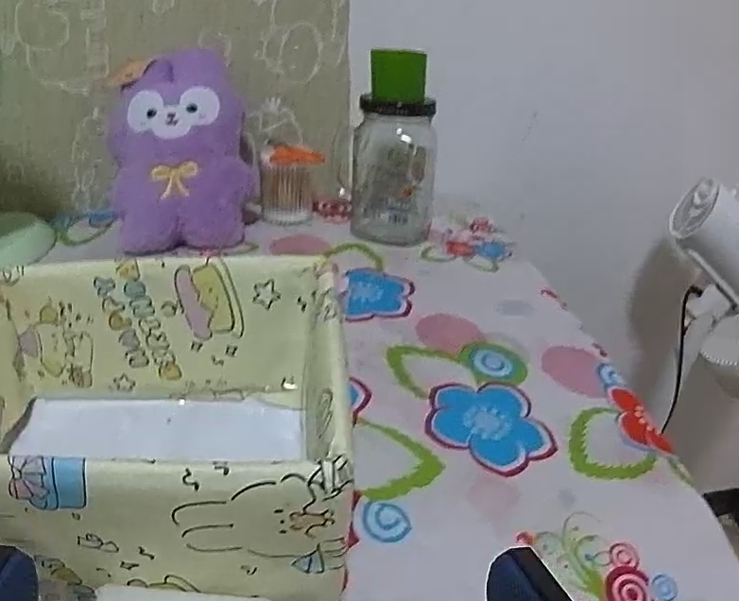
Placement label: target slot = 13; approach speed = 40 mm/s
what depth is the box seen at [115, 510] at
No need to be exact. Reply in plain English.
Looking through the camera, the box seen at [115, 510] is about 16 cm away.

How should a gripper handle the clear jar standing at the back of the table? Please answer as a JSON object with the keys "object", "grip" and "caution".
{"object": "clear jar", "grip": "Hold the body of the jar firmly but gently from both sides and keep it upright.", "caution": "Avoid squeezing hard or knocking it, as it may break, and do not lift it by the item resting on its lid."}

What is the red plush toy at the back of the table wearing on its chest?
The plush toy is purple, not red; it wears a yellow bow.

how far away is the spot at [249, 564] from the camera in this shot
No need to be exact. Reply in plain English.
The camera sees the spot at [249, 564] at a depth of 18 cm.

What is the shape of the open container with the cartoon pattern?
The open container is rectangular.

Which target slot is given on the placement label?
Slot 13.

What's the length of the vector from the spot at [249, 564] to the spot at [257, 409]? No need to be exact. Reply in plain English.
Taking depth into account, the spot at [249, 564] and the spot at [257, 409] are 14 cm apart.

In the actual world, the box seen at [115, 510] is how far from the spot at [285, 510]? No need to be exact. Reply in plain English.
The vector from the box seen at [115, 510] to the spot at [285, 510] has a length of 6 cm.

